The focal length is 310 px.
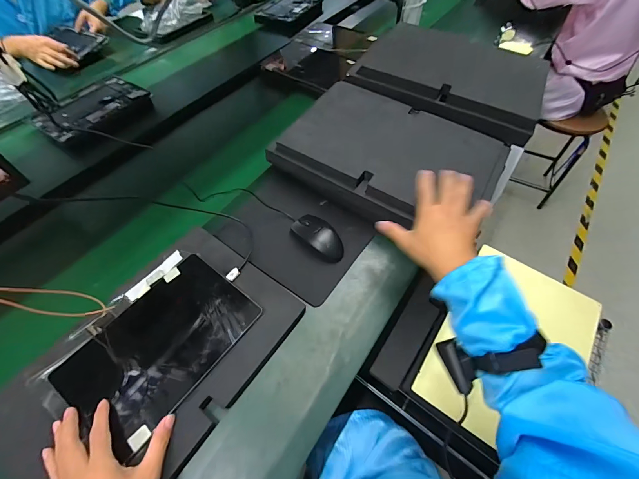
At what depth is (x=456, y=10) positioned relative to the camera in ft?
3.952

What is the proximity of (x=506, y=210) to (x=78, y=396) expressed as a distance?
75.17 inches

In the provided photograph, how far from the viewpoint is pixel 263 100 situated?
0.904 meters

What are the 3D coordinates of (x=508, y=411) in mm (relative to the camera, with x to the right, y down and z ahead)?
(203, 184, 329)

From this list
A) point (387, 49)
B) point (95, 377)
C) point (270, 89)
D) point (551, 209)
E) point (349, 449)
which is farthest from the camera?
point (551, 209)

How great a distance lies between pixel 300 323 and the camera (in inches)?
20.12

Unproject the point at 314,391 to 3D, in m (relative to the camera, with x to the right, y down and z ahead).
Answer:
(-0.007, 0.227, 0.460)

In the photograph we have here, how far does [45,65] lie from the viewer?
87.1 centimetres

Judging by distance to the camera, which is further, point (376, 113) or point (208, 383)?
point (376, 113)

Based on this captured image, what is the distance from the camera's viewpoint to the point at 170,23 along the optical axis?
1.014 m

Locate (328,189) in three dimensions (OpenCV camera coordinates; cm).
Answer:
(1.8, -9.9, 61.3)

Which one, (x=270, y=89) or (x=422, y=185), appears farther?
(x=270, y=89)

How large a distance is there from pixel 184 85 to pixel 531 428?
51.41 inches

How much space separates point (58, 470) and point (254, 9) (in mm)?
1366

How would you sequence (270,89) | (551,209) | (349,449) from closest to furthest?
(349,449) < (270,89) < (551,209)

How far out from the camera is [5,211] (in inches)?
23.42

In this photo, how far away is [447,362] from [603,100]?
1.388m

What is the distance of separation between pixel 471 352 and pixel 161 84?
1.200 m

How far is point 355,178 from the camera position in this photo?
22.01 inches

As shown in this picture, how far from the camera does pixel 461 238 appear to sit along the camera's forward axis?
1.396ft

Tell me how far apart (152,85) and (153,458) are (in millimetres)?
1090

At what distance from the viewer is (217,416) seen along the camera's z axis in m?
0.436

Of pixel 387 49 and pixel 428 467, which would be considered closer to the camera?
pixel 428 467
